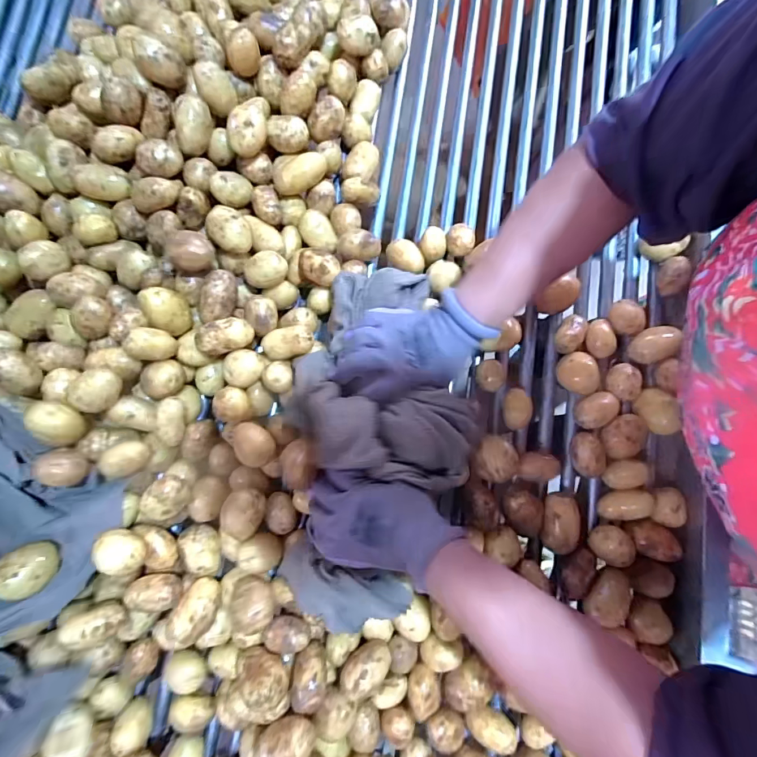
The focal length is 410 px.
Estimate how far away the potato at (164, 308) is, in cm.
41.7
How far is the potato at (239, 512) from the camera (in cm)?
41.1
